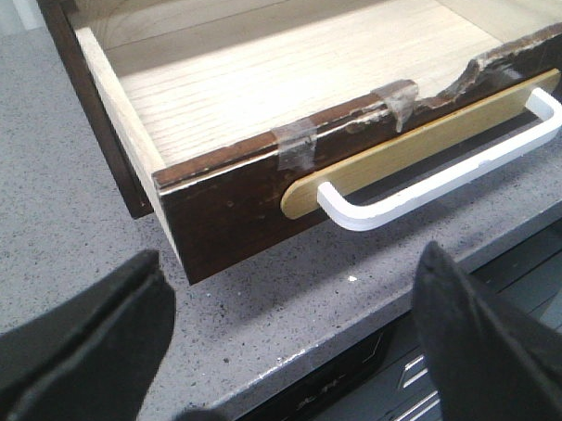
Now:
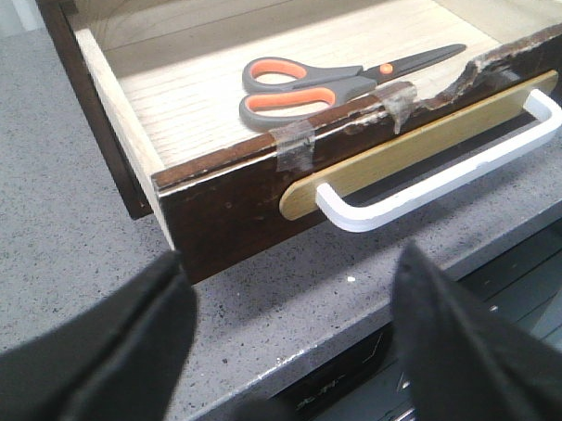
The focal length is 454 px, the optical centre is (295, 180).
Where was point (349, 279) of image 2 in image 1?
[350, 279]
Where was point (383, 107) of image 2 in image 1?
[385, 105]
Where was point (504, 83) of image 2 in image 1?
[505, 82]
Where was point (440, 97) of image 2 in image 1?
[442, 96]
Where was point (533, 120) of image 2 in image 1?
[535, 119]
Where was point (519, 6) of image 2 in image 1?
[521, 4]
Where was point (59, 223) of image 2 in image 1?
[60, 222]
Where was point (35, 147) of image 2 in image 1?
[35, 147]
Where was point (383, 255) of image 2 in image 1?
[384, 254]
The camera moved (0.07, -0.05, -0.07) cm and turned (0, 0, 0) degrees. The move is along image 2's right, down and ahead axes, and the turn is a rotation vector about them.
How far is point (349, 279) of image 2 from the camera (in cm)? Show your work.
Same point in image 1: (350, 279)
Lens distortion: small
With the camera's turn undone = (350, 279) rotated by (0, 0, 0) degrees = (350, 279)
Parallax in x = 350 - 349 = 1 px, too small to triangulate
Depth ≈ 36.1 cm
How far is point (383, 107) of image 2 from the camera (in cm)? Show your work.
Same point in image 1: (385, 105)
Lens distortion: small
With the camera's turn undone = (385, 105) rotated by (0, 0, 0) degrees = (385, 105)
Parallax in x = 385 - 383 = 2 px, too small to triangulate
Depth ≈ 22.5 cm
